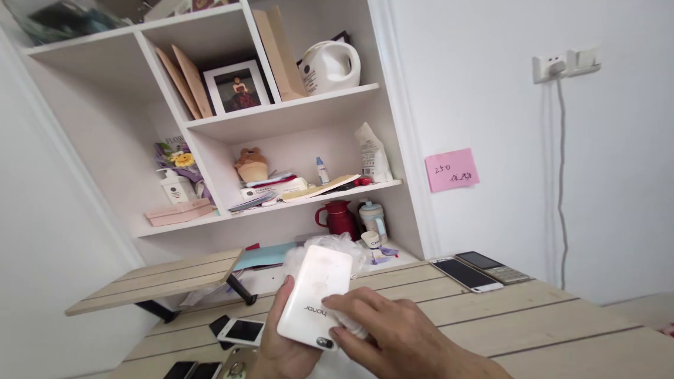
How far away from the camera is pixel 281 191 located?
28.13 inches

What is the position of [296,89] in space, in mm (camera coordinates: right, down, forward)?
(-109, -360, 506)

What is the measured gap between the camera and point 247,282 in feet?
2.076

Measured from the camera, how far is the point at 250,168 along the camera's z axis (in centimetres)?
70.7

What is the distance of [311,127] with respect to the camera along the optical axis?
815 mm

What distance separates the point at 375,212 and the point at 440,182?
28.1 cm

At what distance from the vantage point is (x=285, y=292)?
0.237 m

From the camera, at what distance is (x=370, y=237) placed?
0.778 meters

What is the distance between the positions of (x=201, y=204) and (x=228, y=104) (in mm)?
454

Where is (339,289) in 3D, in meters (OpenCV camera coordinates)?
(0.003, 0.189, 0.262)

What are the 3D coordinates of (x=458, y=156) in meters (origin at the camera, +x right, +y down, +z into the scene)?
(0.338, -0.125, 0.607)

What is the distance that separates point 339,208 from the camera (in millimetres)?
838

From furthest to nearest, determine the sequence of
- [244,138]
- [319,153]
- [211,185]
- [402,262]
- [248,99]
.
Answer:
[319,153]
[244,138]
[402,262]
[248,99]
[211,185]

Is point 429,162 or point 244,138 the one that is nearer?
point 429,162

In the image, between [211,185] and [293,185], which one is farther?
[293,185]

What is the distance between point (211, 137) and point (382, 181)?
2.219 ft

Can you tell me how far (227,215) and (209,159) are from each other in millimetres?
245

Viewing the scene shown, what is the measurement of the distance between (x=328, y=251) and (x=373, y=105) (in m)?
0.583

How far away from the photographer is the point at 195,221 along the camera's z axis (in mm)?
534

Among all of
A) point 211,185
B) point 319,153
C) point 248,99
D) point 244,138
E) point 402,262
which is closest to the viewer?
point 211,185

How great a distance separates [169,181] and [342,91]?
2.462 feet

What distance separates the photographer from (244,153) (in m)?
0.768

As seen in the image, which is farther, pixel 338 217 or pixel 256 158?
pixel 338 217
